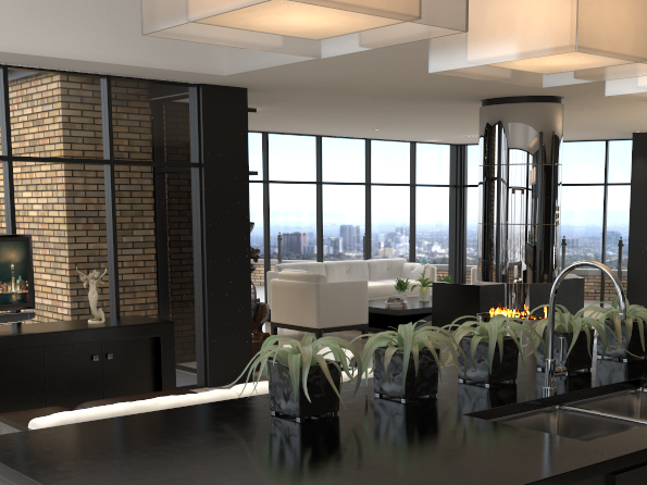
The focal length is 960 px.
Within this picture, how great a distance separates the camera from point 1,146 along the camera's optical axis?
777cm

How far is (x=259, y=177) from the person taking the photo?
14.1m

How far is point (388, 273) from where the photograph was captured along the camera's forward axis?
15223 millimetres

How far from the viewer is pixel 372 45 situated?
99.5 inches

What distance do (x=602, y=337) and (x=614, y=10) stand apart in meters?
1.15

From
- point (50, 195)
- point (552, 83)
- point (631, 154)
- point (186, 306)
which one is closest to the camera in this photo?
point (552, 83)

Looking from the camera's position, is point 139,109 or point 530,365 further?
point 139,109

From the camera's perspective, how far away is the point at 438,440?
233cm

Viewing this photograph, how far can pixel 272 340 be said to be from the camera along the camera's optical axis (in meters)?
2.75

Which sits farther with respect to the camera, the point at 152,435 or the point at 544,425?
the point at 544,425

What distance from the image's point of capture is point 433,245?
16.4 meters

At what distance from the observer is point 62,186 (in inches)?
318

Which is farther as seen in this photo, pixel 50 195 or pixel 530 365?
pixel 50 195

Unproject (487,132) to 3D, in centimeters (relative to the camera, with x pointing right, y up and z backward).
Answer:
(166, 111, -981)

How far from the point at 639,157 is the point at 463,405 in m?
12.0

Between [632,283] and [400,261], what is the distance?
363 centimetres

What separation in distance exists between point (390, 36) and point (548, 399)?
3.89 feet

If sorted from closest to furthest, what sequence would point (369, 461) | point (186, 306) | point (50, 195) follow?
point (369, 461)
point (50, 195)
point (186, 306)

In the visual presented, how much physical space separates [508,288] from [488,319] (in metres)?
0.37

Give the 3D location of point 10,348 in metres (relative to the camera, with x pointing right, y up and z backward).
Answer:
(-2.25, -0.77, -7.00)

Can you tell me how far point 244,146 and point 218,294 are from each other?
138 cm

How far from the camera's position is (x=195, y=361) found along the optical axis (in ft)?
29.1

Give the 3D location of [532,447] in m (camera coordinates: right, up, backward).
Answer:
(0.50, -0.49, -2.25)
